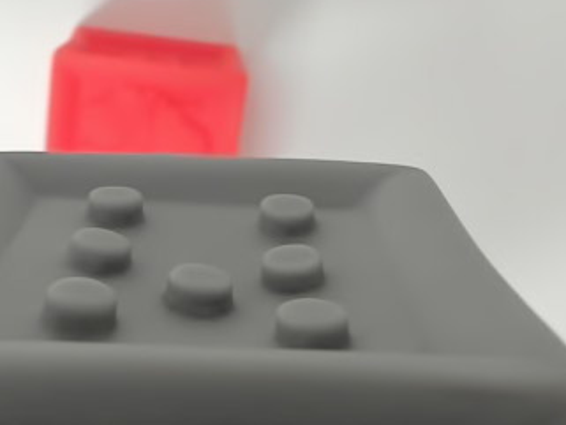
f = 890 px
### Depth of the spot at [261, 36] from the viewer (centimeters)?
The spot at [261, 36] sits about 29.1 centimeters away.

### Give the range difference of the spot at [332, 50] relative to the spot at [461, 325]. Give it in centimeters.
Roughly 21.6 centimeters.

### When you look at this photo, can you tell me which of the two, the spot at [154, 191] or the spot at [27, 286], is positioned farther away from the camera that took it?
It's the spot at [154, 191].

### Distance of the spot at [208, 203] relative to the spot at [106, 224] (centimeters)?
My estimate is 1.3 centimeters.

